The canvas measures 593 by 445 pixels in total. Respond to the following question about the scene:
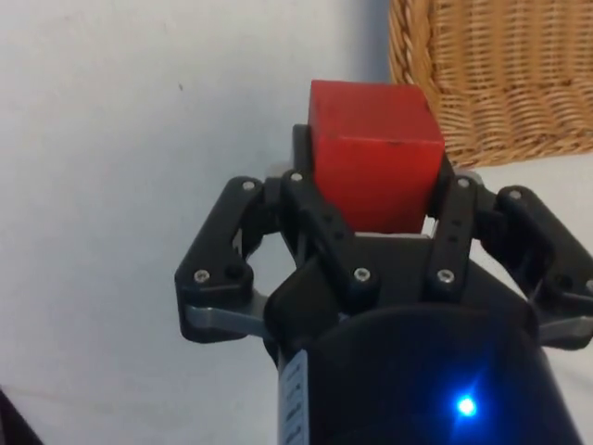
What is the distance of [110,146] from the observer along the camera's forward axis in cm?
44.3

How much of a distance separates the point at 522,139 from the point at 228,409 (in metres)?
0.425

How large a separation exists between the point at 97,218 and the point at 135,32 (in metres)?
0.164

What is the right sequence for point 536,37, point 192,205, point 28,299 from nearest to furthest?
point 536,37 → point 192,205 → point 28,299

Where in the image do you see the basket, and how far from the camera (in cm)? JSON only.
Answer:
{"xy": [491, 79], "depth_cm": 40.6}

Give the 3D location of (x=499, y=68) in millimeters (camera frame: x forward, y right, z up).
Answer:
(401, 142, 116)

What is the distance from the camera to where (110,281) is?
0.522 m

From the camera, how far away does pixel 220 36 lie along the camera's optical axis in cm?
39.7

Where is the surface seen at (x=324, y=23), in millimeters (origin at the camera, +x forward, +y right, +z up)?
(394, 18, 145)

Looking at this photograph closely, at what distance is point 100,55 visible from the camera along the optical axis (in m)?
0.402

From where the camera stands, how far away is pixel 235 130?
438 mm

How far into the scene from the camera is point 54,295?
1.739ft

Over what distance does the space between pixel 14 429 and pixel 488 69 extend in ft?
2.025

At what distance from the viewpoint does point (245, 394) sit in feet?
2.033

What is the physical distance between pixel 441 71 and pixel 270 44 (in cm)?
12.3

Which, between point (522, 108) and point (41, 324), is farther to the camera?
point (41, 324)

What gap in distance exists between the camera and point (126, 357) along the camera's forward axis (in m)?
0.581

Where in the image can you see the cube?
(374, 153)

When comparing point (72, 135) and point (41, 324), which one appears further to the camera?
point (41, 324)
